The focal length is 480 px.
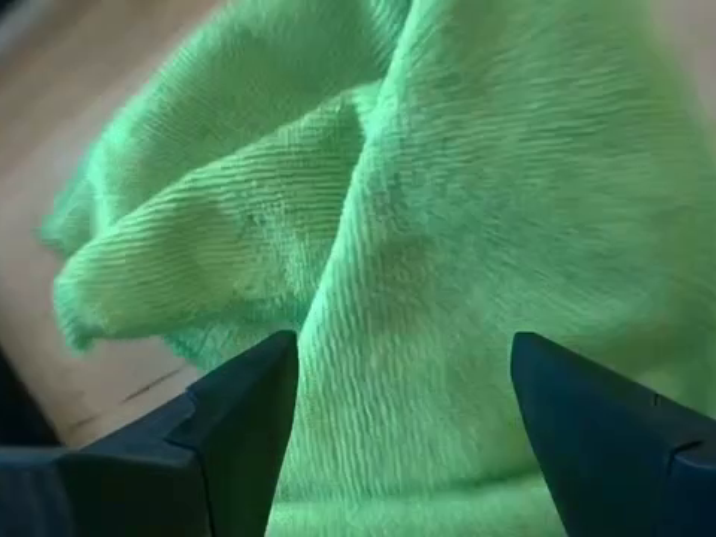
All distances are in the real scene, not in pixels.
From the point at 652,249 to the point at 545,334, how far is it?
0.029 metres

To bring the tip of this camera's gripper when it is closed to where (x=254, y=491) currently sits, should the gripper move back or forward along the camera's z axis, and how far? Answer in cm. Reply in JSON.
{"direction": "back", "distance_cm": 3.4}

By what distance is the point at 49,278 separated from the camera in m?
0.167

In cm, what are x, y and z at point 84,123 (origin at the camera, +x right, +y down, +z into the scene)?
(-8.8, -4.7, 15.6)

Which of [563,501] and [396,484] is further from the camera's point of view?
[396,484]

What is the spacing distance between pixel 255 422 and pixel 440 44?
0.079 m

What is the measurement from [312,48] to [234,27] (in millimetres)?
21

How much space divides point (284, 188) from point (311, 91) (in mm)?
30

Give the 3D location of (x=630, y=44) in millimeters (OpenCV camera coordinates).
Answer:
(55, -45, 96)

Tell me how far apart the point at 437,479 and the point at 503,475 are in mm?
16

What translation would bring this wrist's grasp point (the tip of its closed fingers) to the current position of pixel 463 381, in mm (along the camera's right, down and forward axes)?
(13, 7, 6)

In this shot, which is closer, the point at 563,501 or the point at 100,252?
the point at 563,501

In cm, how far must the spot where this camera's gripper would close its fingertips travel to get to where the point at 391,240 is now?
2.7

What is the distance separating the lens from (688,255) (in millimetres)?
103

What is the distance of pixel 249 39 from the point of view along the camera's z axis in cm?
12.9

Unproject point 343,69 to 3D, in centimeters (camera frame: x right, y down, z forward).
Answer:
(-0.4, -5.4, 13.2)

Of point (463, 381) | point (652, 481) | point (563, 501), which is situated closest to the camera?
point (652, 481)

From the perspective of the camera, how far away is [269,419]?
82 millimetres

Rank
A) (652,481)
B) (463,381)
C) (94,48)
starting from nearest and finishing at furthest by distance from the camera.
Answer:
(652,481) < (463,381) < (94,48)

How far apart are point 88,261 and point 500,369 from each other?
0.114 metres

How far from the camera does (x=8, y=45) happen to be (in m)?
0.157

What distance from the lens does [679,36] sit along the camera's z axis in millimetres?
121

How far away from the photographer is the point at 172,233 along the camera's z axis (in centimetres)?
13.1

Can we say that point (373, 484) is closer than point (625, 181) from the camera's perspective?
No

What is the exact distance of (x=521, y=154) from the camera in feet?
0.326

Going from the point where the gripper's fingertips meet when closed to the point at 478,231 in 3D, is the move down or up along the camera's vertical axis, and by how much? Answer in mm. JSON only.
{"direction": "up", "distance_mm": 28}

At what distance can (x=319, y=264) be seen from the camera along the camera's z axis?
12.9cm
